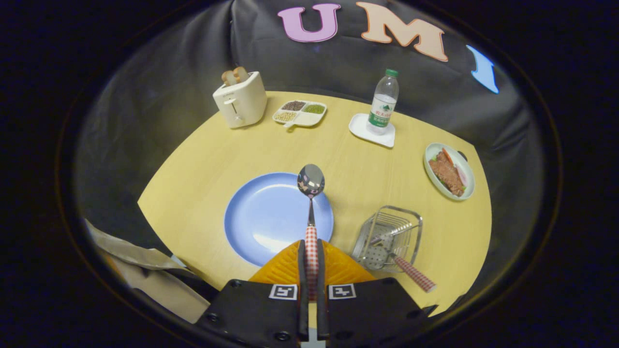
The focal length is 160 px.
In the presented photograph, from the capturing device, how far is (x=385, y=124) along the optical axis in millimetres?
381

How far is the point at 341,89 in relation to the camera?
58.5 centimetres

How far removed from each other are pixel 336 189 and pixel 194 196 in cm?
35.4

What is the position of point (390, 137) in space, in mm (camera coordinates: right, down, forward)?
(223, -144, 405)

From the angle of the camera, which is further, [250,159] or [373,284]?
[250,159]

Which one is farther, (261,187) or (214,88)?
(214,88)

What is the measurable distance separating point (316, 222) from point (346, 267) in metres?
0.19

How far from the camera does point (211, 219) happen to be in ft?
0.95

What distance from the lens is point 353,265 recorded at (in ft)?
0.30

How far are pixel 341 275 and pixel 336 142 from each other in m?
0.37

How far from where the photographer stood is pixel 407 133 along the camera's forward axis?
427 mm

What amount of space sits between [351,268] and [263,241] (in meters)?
0.21

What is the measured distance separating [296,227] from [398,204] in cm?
21.6

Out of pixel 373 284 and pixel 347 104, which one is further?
pixel 347 104

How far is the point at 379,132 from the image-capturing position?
403 millimetres

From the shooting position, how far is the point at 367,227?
245 millimetres

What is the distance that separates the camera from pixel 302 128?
438 mm

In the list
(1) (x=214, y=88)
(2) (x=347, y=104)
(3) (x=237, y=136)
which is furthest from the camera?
(1) (x=214, y=88)

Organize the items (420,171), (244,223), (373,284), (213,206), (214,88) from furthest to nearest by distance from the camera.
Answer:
(214,88) > (420,171) > (213,206) > (244,223) > (373,284)

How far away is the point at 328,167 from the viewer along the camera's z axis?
0.35 meters

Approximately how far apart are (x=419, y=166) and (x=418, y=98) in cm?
38.8

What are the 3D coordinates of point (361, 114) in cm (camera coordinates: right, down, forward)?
(16.3, -25.2, 46.8)

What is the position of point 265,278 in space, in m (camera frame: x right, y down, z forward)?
(-0.030, 0.070, 0.077)
